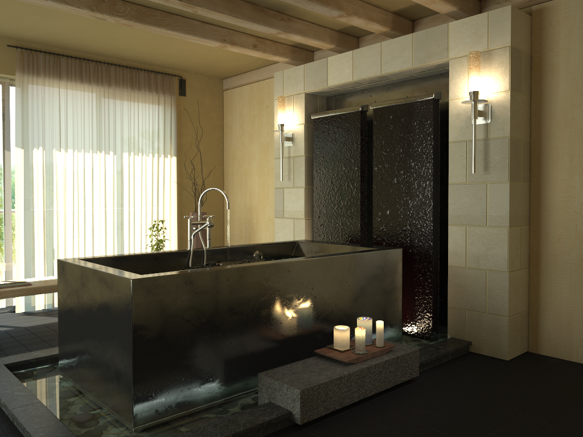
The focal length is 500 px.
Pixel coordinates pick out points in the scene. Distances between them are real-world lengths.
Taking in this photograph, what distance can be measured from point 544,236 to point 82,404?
3.17 metres

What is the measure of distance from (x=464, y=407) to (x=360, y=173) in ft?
7.33

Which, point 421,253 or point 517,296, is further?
point 421,253

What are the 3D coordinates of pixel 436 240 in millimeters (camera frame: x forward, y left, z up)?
(3938, -1135, -235)

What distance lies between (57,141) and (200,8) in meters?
2.36

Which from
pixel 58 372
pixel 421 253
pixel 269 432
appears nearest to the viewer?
pixel 269 432

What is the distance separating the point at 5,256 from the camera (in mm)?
4994

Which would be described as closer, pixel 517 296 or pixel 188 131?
pixel 517 296

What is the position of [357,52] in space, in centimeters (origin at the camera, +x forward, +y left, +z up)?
(441, -57, 139)

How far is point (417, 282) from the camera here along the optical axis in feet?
13.2

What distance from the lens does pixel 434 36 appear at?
3.84m

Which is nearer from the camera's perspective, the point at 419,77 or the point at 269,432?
the point at 269,432

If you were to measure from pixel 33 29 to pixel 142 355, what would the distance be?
11.8 ft

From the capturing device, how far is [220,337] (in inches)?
106

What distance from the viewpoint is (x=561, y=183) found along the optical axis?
11.5 ft

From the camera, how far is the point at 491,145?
11.6 feet

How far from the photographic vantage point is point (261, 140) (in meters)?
5.94

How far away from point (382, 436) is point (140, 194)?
164 inches

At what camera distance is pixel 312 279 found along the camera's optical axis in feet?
10.4

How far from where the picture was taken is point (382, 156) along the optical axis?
13.9 feet

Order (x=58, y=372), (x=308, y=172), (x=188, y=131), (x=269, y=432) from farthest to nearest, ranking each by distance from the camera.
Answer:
(x=188, y=131), (x=308, y=172), (x=58, y=372), (x=269, y=432)

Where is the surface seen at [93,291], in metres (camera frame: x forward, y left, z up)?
(2.71, 1.06, -0.43)

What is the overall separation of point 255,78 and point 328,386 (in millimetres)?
4266
